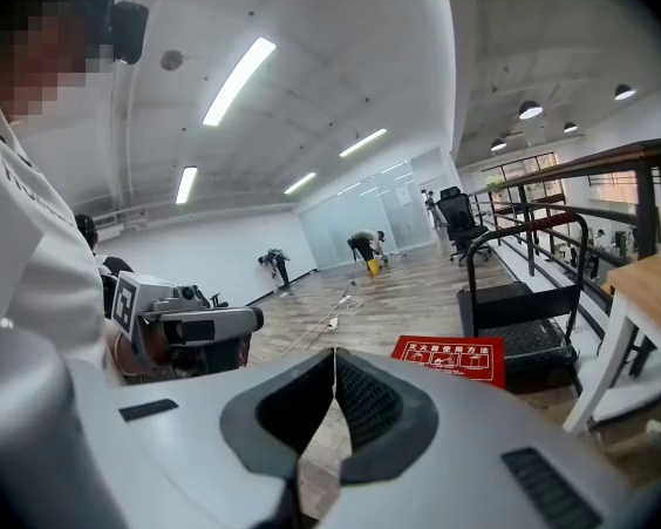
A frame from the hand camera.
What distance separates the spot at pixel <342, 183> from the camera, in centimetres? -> 528.9
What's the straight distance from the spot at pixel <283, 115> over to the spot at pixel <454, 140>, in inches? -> 141.1
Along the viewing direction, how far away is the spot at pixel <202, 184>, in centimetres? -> 396.0
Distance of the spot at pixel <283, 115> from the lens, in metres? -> 2.975
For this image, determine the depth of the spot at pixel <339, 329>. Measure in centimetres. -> 197.0
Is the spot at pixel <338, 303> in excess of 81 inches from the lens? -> Yes.
